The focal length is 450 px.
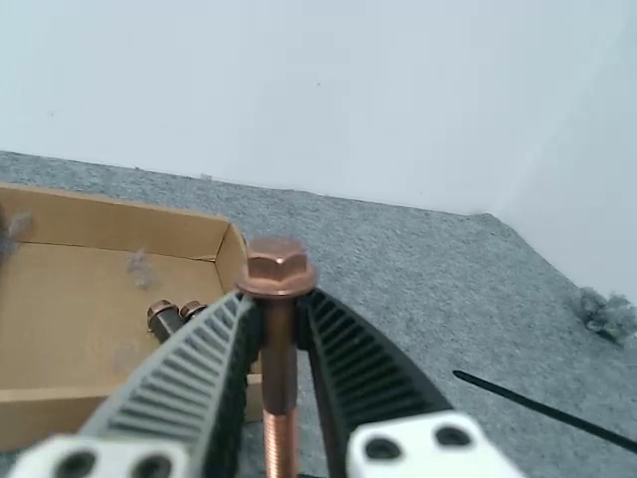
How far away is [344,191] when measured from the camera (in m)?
0.527

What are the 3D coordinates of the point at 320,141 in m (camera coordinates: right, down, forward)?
(0.002, -0.106, 0.474)

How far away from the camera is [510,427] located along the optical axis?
307mm

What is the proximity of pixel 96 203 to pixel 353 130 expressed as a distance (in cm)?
27.8

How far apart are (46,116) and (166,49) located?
11.1 cm

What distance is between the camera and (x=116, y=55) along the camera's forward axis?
0.357m

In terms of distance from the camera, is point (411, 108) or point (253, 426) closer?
point (253, 426)

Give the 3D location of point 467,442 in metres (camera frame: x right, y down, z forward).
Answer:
(0.024, 0.033, 0.074)

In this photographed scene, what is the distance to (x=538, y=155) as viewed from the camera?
619 millimetres

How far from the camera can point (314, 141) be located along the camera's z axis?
47.1 centimetres

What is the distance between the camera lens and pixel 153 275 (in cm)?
31.2

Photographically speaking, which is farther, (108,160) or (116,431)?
(108,160)

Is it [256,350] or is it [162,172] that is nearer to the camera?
[256,350]

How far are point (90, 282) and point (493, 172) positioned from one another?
51.0cm

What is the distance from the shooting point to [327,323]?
0.110 meters

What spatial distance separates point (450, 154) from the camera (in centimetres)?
55.6

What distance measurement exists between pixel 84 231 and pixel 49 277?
1.49 inches

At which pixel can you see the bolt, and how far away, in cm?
[281, 298], 11.3 cm
